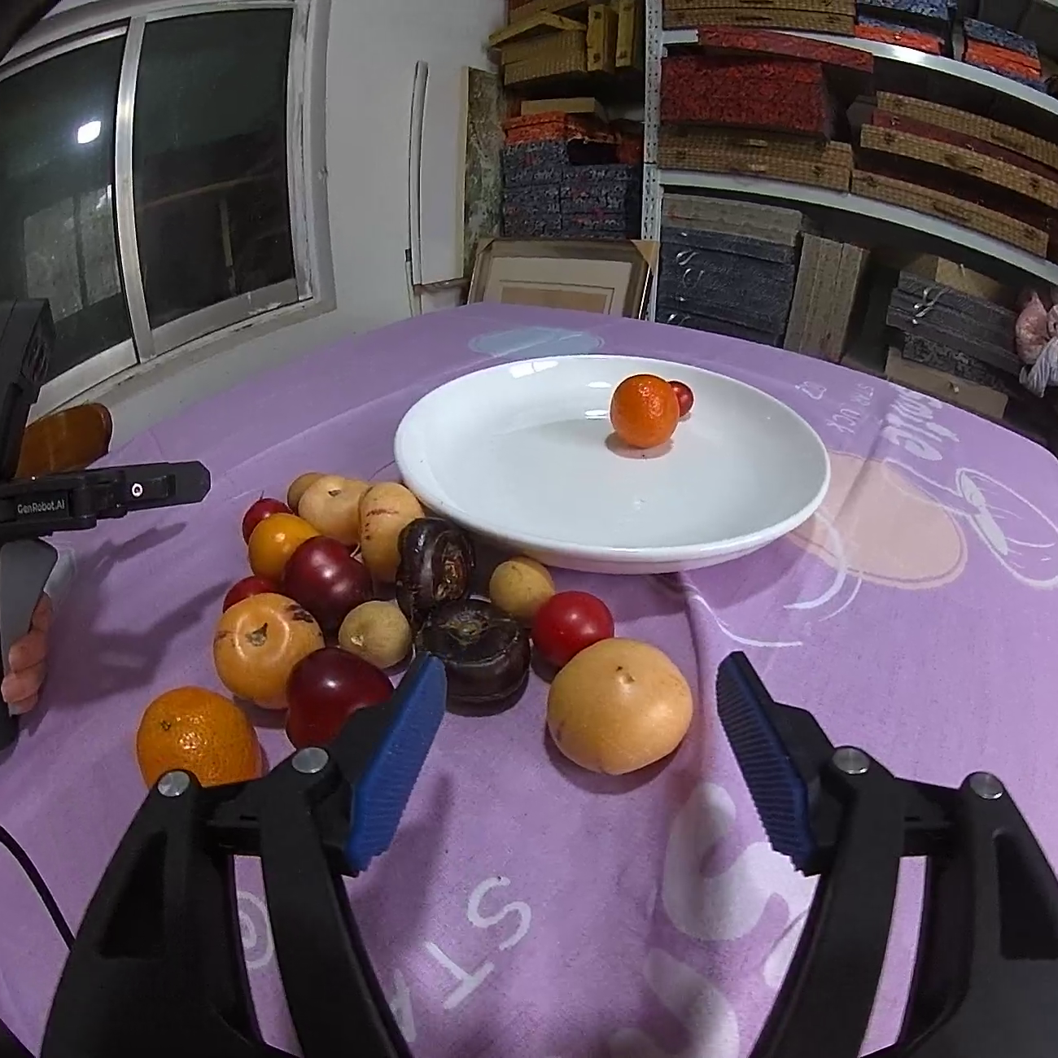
<question>Taking the pale yellow round fruit located at [620, 706] as the reference, is the white plate located at [507, 449] farther or closer from the camera's point of view? Answer in JSON.</question>
<answer>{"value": "farther"}</answer>
<question>Camera-relative depth: does the pale yellow round fruit located at [620, 706] move closer or farther to get to the tangerine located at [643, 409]? Answer in JSON.</question>
<answer>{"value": "farther"}</answer>
<question>Considering only the image's vertical axis, to reach the white plate located at [507, 449], which way does the pale yellow round fruit located at [620, 706] need to move? Answer in JSON.</question>
<answer>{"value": "up"}</answer>
<question>Is the width of the pale yellow round fruit located at [620, 706] under 1.1 inches? Answer in JSON.</question>
<answer>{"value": false}</answer>
<question>Looking at the gripper camera image, is the tangerine wider than 3.5 inches? Answer in JSON.</question>
<answer>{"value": false}</answer>
<question>In the image, should the pale yellow round fruit located at [620, 706] move up or down to reach the tangerine? Answer in JSON.</question>
<answer>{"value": "up"}</answer>
